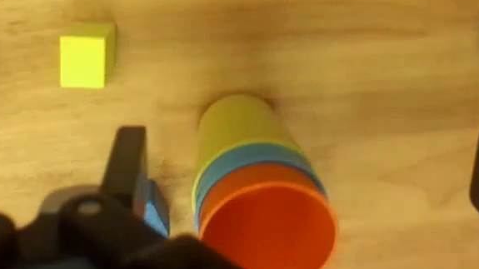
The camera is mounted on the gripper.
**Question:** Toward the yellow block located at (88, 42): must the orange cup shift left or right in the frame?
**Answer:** left

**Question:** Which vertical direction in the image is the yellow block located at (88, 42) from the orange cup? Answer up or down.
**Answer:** up

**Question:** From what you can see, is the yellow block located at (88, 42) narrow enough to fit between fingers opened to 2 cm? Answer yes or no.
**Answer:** No.

